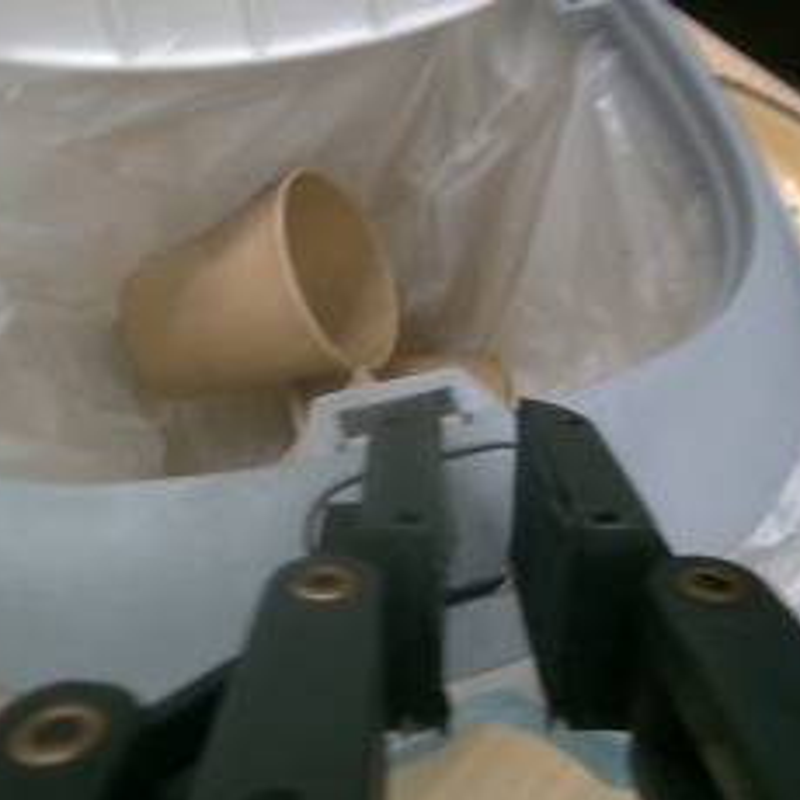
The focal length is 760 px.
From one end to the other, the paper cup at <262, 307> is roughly 97 millimetres.
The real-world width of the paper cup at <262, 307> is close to 60 millimetres.
